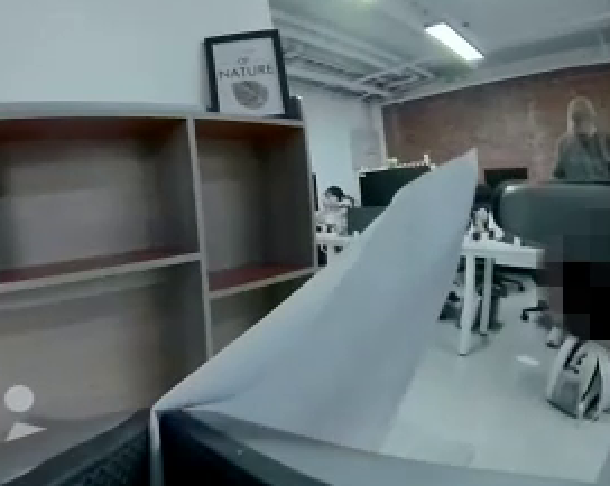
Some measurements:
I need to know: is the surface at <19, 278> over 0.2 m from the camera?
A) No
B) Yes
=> B)
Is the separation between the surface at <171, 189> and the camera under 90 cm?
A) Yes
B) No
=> A)
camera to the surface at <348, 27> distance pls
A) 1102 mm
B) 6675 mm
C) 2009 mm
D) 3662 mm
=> D)
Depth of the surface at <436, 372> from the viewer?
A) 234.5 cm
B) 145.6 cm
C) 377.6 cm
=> A)
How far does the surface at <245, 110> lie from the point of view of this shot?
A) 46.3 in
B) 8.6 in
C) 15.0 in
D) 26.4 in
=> D)
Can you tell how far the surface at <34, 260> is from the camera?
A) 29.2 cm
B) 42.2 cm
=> B)
